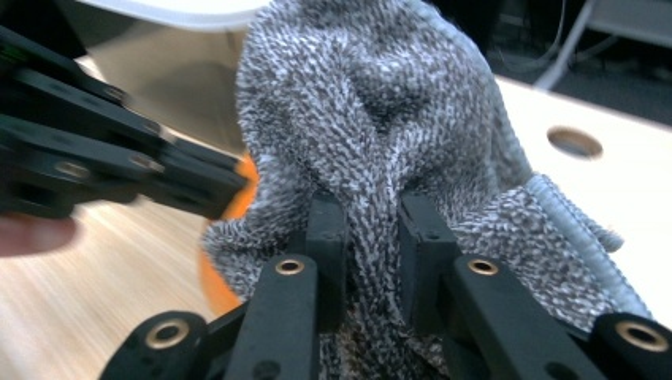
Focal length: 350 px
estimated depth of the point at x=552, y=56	1.76 metres.
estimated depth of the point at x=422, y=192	0.10 metres.
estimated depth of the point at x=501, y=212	0.10 metres.
